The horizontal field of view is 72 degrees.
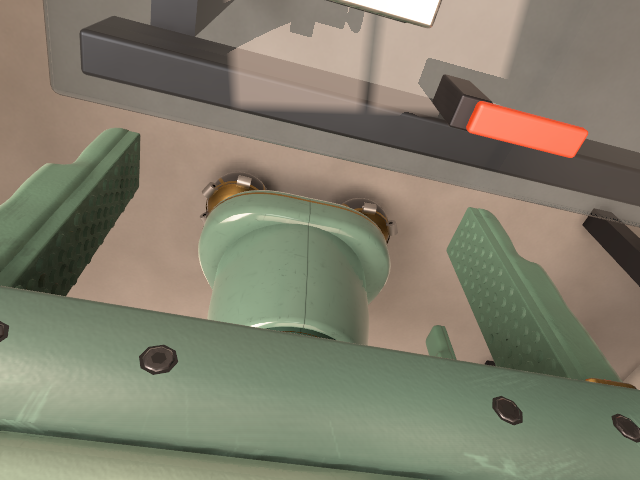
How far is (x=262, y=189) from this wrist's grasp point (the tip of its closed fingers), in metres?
0.985

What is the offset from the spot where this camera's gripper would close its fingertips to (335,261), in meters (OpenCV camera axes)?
(0.037, 0.060, 0.773)

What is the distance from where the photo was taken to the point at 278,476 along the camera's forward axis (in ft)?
0.161

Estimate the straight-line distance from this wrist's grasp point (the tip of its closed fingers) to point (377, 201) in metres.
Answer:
1.117

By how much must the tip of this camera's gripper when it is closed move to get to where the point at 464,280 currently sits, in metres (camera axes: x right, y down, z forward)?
(0.052, 0.028, -0.006)

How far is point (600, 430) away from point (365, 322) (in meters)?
0.854

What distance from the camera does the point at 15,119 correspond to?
3.595 ft

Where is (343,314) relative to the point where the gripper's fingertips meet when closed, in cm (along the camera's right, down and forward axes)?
(4.9, 15.6, 68.3)

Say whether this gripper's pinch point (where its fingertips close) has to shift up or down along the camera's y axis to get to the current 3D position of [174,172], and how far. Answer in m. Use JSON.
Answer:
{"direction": "up", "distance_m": 0.166}

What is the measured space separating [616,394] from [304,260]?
0.814m

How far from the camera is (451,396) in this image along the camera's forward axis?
0.213 ft

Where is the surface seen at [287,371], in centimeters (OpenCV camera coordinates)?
(-0.4, 1.8, 6.1)

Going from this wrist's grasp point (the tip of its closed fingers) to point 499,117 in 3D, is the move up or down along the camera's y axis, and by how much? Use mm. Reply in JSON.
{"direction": "up", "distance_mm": 69}

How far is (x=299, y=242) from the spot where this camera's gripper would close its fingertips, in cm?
77.7

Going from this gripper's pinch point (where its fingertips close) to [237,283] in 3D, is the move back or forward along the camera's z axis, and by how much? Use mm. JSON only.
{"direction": "forward", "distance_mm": 717}

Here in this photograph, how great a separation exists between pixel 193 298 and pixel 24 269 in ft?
4.673

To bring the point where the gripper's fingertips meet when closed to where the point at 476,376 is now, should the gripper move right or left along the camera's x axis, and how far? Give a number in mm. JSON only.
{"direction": "right", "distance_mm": 29}

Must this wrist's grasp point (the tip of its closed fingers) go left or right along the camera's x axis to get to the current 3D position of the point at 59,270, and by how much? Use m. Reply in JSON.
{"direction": "left", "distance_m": 0.053}

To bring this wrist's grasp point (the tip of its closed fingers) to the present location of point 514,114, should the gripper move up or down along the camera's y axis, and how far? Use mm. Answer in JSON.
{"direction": "up", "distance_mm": 71}

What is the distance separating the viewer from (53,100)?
107.1 cm
